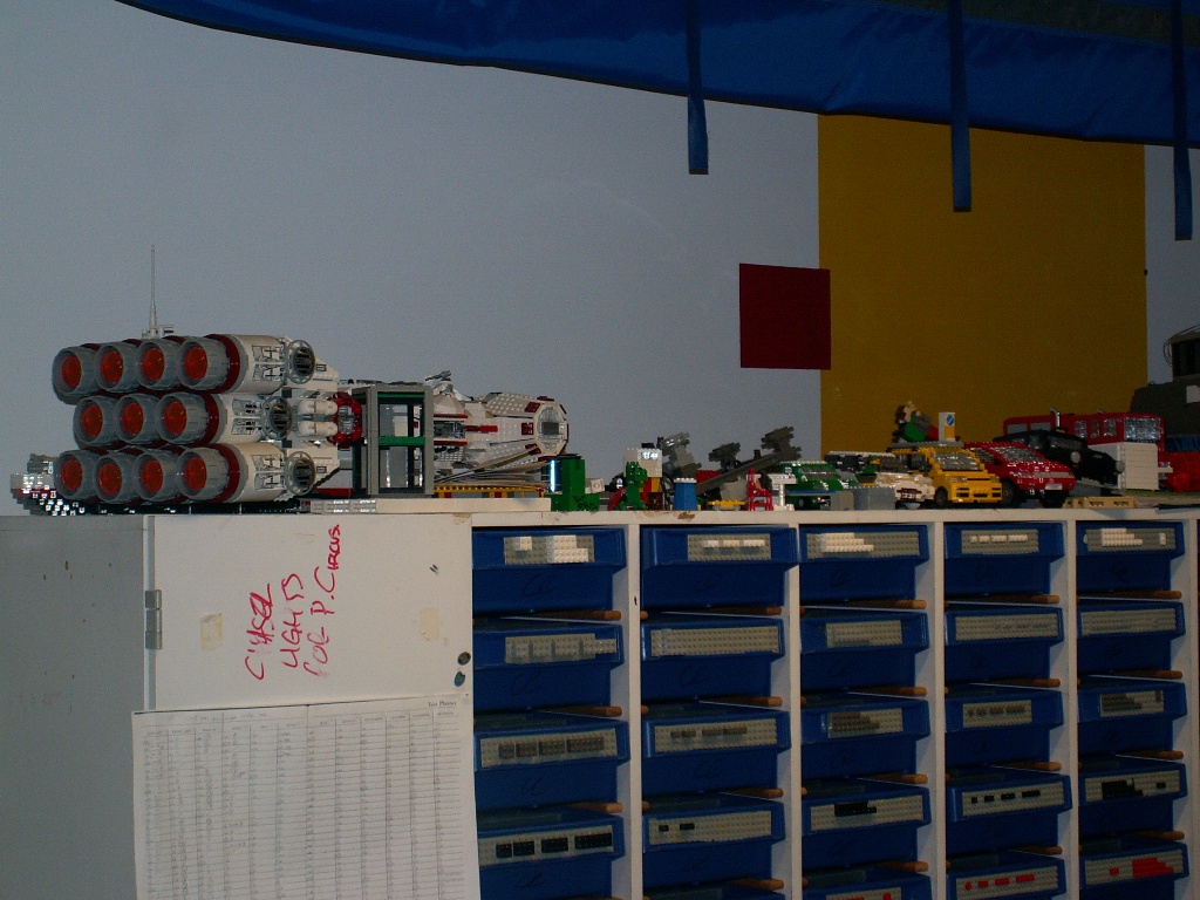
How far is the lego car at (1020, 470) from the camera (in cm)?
348.5
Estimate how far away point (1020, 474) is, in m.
3.437
